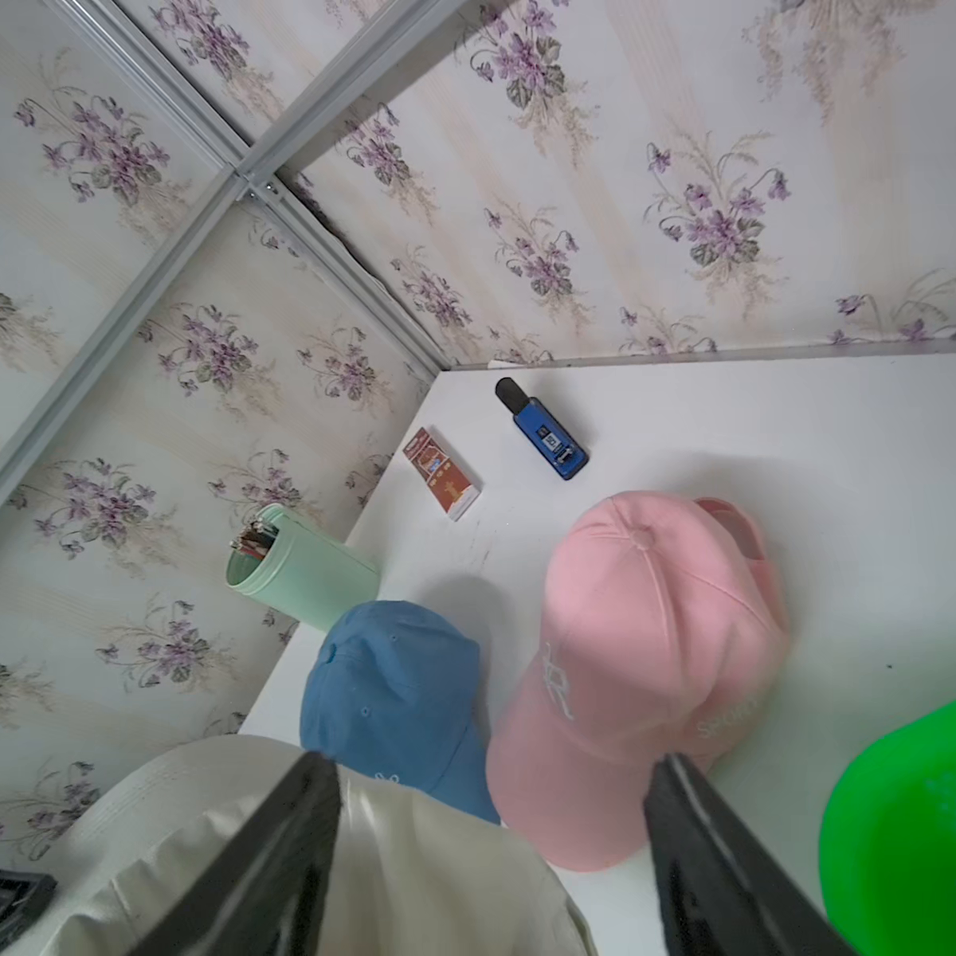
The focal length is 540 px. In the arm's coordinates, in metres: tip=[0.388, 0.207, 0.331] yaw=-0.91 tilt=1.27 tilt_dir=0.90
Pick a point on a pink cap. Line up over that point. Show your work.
Pink cap: pixel (638, 663)
Where the gripper would land: (854, 925)
Offset right in the picture ≈ -0.060 m
Offset up in the picture ≈ 0.123 m
Picture right, in the arm's axes = (cos(yaw), sin(yaw)) = (cos(-0.91), sin(-0.91)) = (0.614, -0.790)
Picture up, in the arm's axes = (-sin(yaw), cos(yaw)) = (0.790, 0.614)
Move = offset right * picture right + offset up * picture up = -0.060 * (0.614, -0.790) + 0.123 * (0.790, 0.614) = (0.060, 0.123) m
New position = tip + move = (0.388, 0.207) + (0.060, 0.123) = (0.448, 0.330) m
Length of the move = sqrt(0.060^2 + 0.123^2) = 0.137 m
Lined up to begin with (within 0.02 m)? 0.137 >= 0.02, so no
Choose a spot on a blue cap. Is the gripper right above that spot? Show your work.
Blue cap: pixel (391, 686)
Where the gripper would land: (854, 925)
Offset right in the picture ≈ -0.283 m
Offset up in the picture ≈ 0.157 m
Picture right, in the arm's axes = (cos(yaw), sin(yaw)) = (cos(-0.91), sin(-0.91)) = (0.614, -0.790)
Picture up, in the arm's axes = (-sin(yaw), cos(yaw)) = (0.790, 0.614)
Move = offset right * picture right + offset up * picture up = -0.283 * (0.614, -0.790) + 0.157 * (0.790, 0.614) = (-0.050, 0.320) m
New position = tip + move = (0.388, 0.207) + (-0.050, 0.320) = (0.338, 0.527) m
Length of the move = sqrt((-0.050)^2 + 0.320^2) = 0.324 m
Lined up (within 0.02 m)? 0.324 >= 0.02, so no
